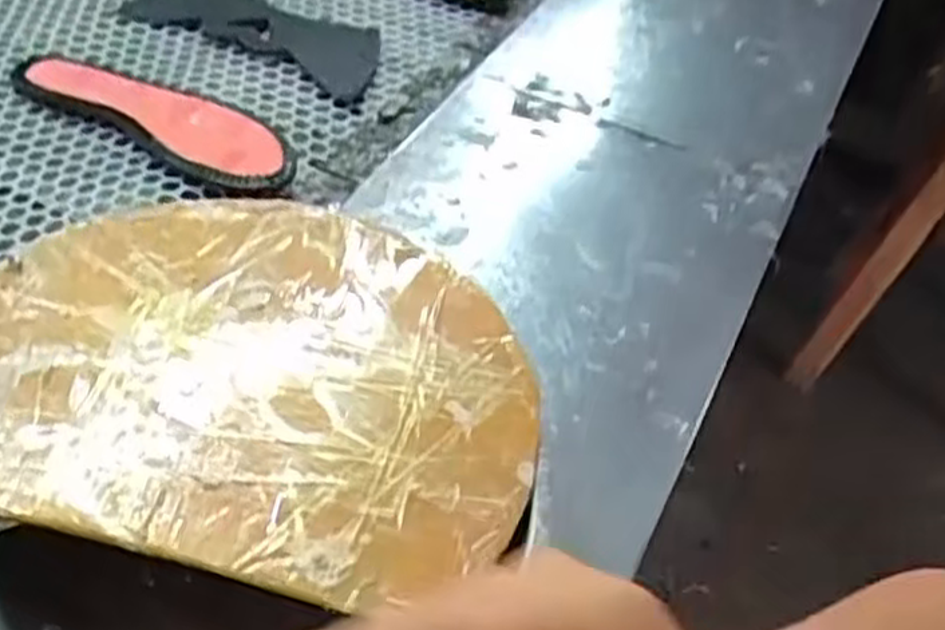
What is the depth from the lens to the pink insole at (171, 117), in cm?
65.8
